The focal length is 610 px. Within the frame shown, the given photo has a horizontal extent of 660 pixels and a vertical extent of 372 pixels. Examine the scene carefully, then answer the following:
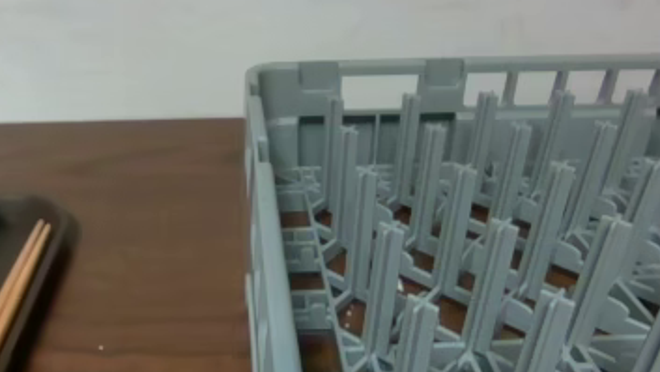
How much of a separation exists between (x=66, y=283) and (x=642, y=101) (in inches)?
17.13

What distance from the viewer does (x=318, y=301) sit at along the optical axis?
35.9cm

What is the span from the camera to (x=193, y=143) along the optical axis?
55.9cm

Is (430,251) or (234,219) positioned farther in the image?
(234,219)

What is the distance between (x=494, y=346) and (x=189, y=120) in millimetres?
393

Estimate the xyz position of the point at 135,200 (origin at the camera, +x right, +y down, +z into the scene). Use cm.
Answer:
(-15.4, 1.2, 46.6)

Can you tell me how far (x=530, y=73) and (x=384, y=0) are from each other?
0.15m

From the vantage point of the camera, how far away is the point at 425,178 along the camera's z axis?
432 millimetres

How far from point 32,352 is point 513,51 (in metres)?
0.51

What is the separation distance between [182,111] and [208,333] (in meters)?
0.32

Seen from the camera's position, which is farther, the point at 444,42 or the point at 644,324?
the point at 444,42

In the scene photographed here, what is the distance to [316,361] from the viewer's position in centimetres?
31.6

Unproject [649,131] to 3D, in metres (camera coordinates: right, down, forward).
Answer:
(0.243, -0.041, 0.500)

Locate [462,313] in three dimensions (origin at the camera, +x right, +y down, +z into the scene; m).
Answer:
(0.077, 0.075, 0.366)

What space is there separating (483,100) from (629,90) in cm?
11.5

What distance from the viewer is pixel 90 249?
0.40 m

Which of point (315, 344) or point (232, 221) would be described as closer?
point (315, 344)

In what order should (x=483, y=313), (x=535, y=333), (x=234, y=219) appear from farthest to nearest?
(x=234, y=219)
(x=483, y=313)
(x=535, y=333)

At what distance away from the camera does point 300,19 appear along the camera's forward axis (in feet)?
1.90

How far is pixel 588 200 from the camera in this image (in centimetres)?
43.7

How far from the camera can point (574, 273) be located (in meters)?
0.40

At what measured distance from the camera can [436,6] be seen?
59.0cm

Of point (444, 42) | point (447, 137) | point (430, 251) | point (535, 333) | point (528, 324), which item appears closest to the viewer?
point (535, 333)
